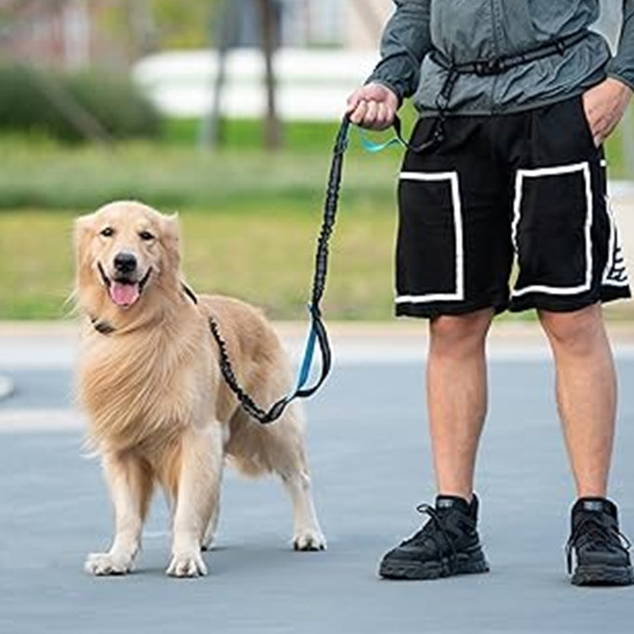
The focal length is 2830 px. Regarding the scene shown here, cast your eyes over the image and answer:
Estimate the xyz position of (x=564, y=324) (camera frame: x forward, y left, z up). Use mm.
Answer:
(7644, -668, -21)

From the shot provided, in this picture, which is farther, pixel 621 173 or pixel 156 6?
pixel 156 6

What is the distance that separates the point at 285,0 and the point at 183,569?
165 feet

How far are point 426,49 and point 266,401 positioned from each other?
1.39 meters

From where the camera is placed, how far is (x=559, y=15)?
7.58 m

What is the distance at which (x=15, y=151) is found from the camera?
3787cm

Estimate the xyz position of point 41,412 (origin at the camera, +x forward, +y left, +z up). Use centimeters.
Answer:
(1358, 132, -46)

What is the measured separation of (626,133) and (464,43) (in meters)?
25.8

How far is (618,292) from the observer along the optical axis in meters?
7.73

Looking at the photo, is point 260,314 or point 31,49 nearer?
point 260,314

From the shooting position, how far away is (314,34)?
207ft

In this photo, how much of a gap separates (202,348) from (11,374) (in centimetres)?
765

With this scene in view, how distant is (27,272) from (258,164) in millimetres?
10644

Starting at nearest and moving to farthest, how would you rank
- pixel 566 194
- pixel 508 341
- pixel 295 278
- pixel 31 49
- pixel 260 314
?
pixel 566 194 < pixel 260 314 < pixel 508 341 < pixel 295 278 < pixel 31 49

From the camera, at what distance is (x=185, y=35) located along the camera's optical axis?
67.3 m

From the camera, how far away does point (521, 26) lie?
7581mm

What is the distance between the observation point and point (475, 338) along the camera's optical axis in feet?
25.6

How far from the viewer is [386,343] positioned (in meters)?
17.8

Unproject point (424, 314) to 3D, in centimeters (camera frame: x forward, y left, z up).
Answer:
(778, -29, 1)

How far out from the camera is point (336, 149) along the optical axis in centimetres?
800

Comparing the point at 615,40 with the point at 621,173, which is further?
the point at 621,173

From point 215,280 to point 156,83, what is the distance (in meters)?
26.8

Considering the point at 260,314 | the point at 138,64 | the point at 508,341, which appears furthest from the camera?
the point at 138,64
